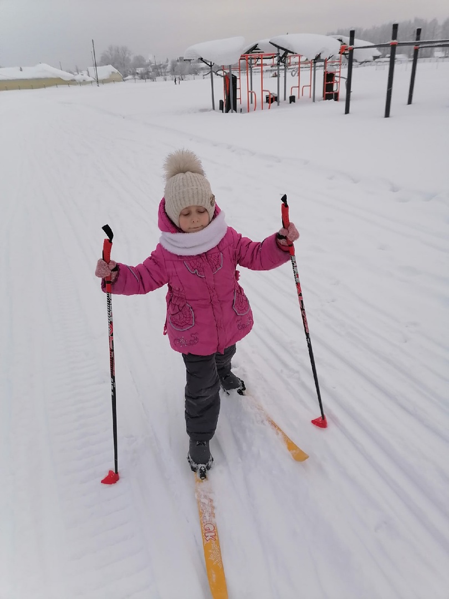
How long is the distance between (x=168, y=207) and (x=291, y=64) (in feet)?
75.8

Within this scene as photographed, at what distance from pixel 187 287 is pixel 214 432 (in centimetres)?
90

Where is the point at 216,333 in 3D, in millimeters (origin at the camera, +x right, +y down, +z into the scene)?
(-47, 198, 2209)

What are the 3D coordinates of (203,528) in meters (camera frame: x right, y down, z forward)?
(-0.11, 1.18, 1.96)

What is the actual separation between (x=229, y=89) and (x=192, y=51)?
2.24 m

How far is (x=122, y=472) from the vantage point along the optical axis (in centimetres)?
230

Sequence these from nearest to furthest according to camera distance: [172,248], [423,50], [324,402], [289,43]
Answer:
[172,248]
[324,402]
[289,43]
[423,50]

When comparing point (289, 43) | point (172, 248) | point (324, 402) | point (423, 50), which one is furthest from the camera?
point (423, 50)

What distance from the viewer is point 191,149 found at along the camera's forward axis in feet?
32.0

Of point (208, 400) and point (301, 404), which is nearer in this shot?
point (208, 400)

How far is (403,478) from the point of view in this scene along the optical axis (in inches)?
82.7

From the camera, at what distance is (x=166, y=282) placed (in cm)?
224

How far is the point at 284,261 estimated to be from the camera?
7.32 ft

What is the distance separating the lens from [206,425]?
224 cm

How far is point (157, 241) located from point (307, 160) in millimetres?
4045

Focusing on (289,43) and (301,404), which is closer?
(301,404)

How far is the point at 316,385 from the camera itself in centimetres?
242

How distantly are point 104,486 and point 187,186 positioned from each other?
1783 mm

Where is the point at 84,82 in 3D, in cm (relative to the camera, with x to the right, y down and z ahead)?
(-2592, -4019, 7031)

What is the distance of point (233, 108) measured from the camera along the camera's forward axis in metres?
16.2

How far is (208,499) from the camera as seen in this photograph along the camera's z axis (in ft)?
6.89

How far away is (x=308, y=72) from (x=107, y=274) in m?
45.3

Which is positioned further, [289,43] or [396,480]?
[289,43]
